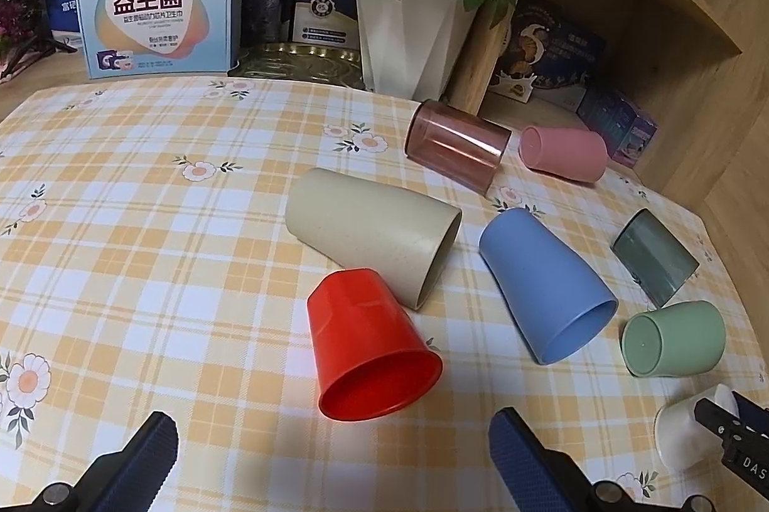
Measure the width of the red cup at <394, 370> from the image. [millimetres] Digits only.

54

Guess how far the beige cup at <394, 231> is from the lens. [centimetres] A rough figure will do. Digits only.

22

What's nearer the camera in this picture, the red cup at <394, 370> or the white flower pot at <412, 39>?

red cup

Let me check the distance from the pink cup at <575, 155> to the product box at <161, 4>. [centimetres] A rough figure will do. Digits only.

62

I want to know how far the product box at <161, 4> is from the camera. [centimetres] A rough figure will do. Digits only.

41

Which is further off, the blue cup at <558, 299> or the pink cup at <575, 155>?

pink cup

